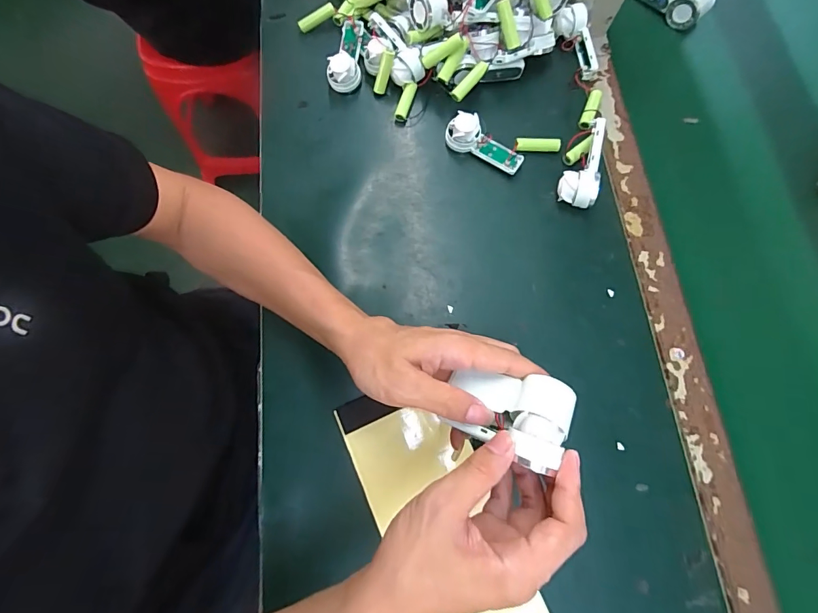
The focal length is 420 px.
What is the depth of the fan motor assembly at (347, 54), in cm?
52.3
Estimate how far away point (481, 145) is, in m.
0.466
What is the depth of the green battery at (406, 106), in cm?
51.3
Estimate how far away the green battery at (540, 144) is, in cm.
48.8
